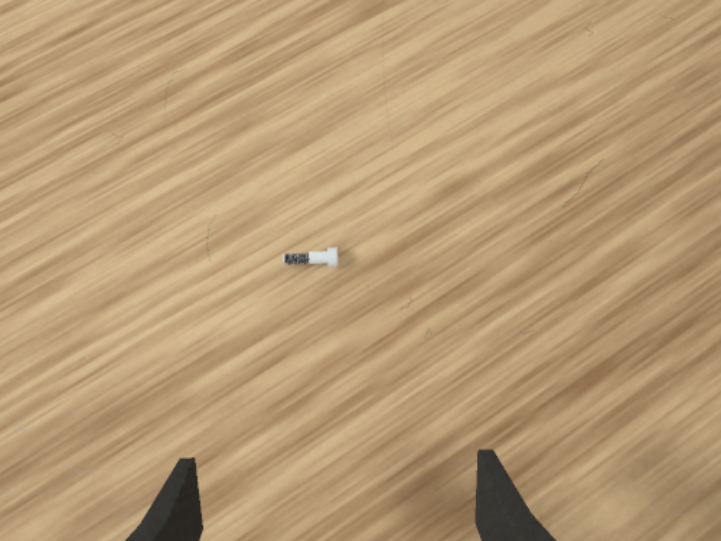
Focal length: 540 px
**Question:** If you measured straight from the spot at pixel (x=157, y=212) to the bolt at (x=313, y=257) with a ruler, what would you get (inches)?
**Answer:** 2.7

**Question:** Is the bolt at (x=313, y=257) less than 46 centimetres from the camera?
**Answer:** Yep.

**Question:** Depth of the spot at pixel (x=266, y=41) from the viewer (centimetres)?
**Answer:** 24.3

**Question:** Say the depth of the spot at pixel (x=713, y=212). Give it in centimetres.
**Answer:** 23.1

